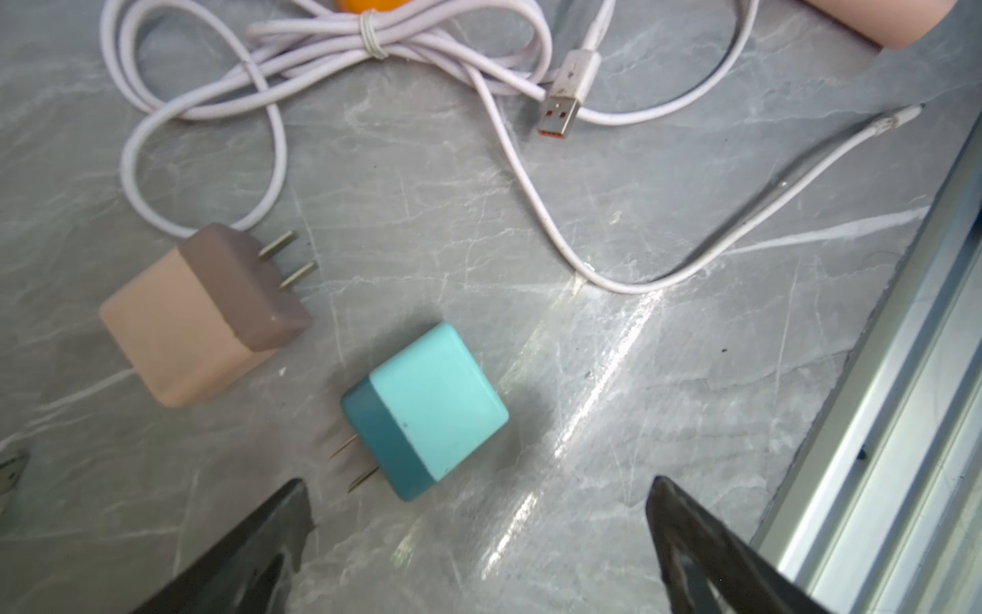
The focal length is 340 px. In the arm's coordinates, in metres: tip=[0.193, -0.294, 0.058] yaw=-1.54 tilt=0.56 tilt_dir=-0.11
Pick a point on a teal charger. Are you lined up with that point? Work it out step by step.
Teal charger: pixel (431, 404)
Going straight down, the gripper lands at: (475, 464)
Gap right in the picture ≈ -0.014 m
Gap up in the picture ≈ 0.019 m
Picture right, in the arm's axes = (cos(yaw), sin(yaw)) = (cos(-1.54), sin(-1.54)) = (0.031, -1.000)
Picture up, in the arm's axes = (-sin(yaw), cos(yaw)) = (1.000, 0.031)
Move = gap right · picture right + gap up · picture up = -0.014 · (0.031, -1.000) + 0.019 · (1.000, 0.031) = (0.019, 0.015) m
Target = tip + move = (0.193, -0.294) + (0.019, 0.015) = (0.212, -0.279) m
Distance to move = √(0.019² + 0.015²) = 0.024 m
Lined up (within 0.02 m)? 0.024 ≥ 0.02, so no
